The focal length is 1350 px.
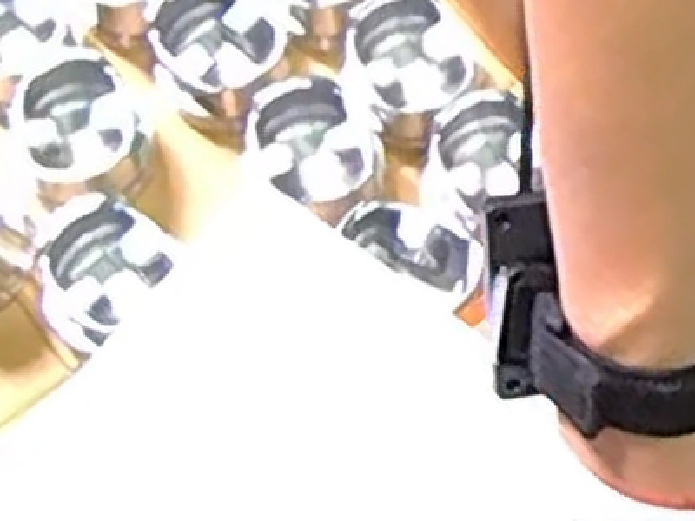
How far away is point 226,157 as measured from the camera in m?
0.75

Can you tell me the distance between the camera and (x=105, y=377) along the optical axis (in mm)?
674

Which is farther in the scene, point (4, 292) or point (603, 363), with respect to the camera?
point (4, 292)

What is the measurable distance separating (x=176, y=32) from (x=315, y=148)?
0.10 meters

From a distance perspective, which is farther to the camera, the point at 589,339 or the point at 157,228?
the point at 157,228

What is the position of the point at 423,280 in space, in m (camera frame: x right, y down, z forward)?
(0.039, 0.010, 0.698)

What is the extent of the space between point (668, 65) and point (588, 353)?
94 mm

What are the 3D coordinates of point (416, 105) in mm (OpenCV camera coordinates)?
(38, -85, 736)

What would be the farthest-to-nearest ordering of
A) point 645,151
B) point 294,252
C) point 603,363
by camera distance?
point 294,252
point 603,363
point 645,151

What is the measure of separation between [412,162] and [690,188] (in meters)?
0.38

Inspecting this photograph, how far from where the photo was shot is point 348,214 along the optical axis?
690 millimetres

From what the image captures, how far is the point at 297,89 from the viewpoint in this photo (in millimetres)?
724

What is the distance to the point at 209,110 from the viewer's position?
74.8 cm

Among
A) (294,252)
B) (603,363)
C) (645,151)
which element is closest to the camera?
(645,151)

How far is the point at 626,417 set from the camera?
39.2 cm

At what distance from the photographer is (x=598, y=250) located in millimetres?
377

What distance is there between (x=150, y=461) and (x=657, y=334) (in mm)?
349

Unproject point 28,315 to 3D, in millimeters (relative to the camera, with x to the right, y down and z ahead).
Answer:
(-171, 30, 732)

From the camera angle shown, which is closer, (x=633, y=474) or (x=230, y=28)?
(x=633, y=474)

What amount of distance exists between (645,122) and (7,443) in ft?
1.46

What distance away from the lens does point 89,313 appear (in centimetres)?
68.5

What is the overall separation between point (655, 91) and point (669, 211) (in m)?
0.04

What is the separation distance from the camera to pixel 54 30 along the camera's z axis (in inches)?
29.08
